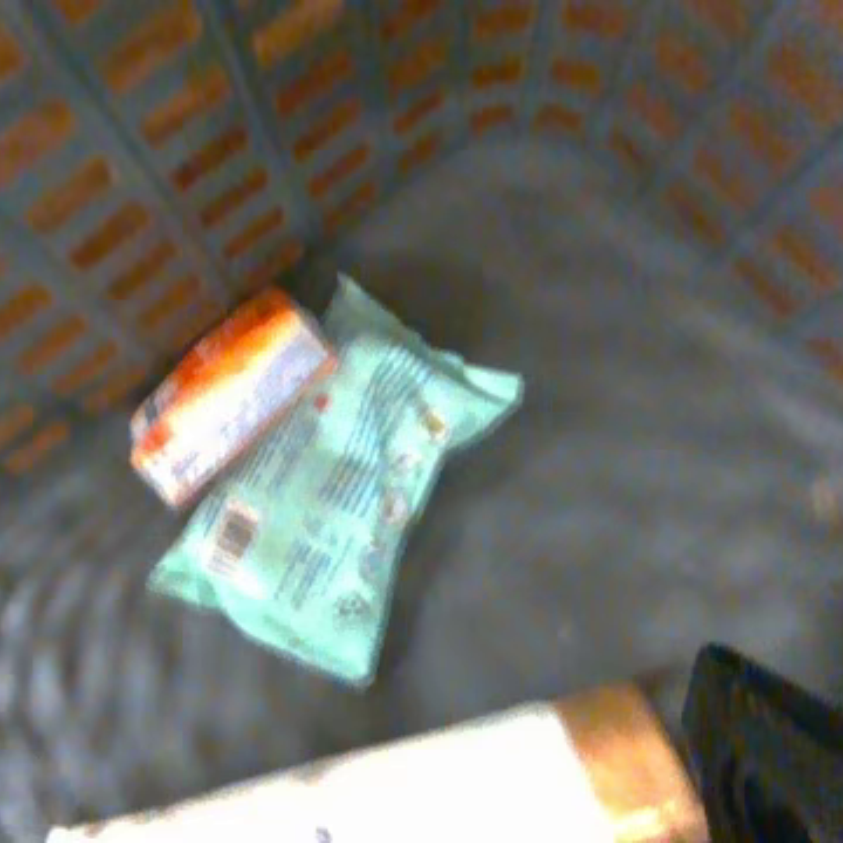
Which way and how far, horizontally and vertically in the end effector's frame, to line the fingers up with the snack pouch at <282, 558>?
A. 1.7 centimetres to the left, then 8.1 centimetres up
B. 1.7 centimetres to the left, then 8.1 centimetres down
B.
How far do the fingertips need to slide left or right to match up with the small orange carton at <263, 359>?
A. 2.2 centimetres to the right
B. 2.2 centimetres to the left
B.
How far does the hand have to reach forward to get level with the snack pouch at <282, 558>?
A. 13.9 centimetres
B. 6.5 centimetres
A.
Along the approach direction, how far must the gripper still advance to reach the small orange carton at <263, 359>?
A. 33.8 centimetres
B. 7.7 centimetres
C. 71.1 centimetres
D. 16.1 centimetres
D.
